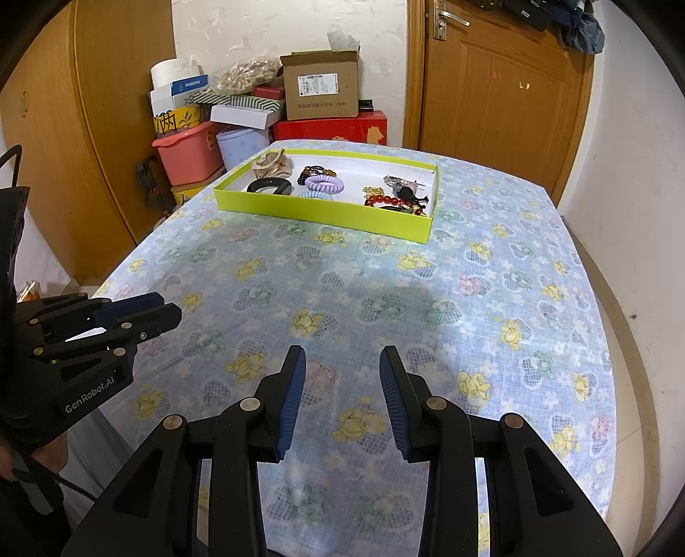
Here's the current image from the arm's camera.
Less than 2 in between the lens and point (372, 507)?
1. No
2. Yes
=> 1
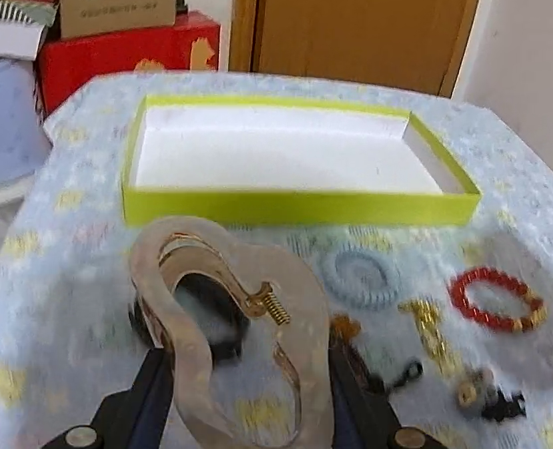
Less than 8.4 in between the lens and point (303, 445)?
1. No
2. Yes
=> 2
